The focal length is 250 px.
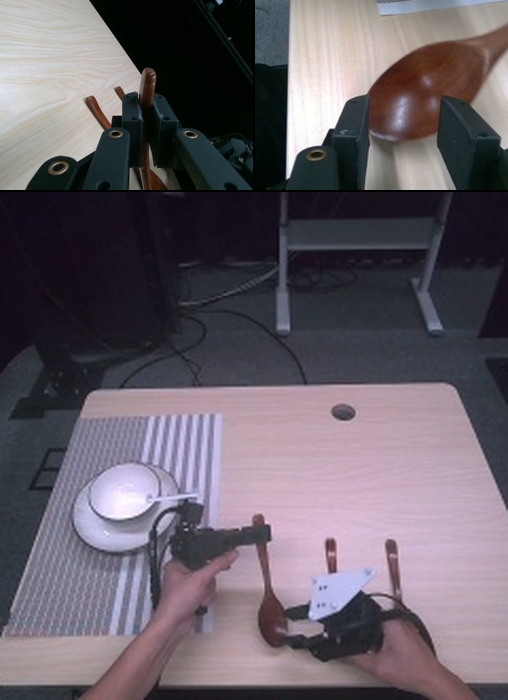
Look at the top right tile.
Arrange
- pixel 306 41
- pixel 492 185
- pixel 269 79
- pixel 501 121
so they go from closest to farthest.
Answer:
pixel 492 185 < pixel 501 121 < pixel 306 41 < pixel 269 79

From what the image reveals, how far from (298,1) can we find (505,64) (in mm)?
166

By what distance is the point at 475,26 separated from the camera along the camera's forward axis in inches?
7.34

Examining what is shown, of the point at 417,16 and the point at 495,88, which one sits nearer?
the point at 495,88

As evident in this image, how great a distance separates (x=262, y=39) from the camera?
99.7 centimetres

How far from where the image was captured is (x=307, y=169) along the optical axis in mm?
63

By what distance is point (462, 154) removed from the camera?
0.08 meters

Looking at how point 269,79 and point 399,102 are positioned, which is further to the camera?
point 269,79

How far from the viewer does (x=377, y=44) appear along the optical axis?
0.18m

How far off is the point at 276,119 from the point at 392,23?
0.469 ft

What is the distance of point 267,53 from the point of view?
37.85 inches

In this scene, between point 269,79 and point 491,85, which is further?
point 269,79

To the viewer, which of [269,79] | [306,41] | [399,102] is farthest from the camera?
[269,79]

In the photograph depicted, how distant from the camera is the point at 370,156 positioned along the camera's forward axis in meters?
0.13

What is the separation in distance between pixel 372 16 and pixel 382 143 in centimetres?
10.5

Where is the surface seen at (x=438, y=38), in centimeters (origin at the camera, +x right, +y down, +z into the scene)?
(4.2, -4.1, 17.9)

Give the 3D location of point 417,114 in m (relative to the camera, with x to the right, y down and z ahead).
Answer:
(0.017, 0.009, 0.115)

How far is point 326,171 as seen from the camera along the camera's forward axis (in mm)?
62

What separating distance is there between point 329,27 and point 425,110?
0.354 ft

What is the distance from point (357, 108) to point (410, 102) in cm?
3.6

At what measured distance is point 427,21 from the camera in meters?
0.19

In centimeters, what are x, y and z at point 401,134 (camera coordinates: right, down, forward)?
(0.9, 1.8, 11.3)

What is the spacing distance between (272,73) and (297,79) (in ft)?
0.47
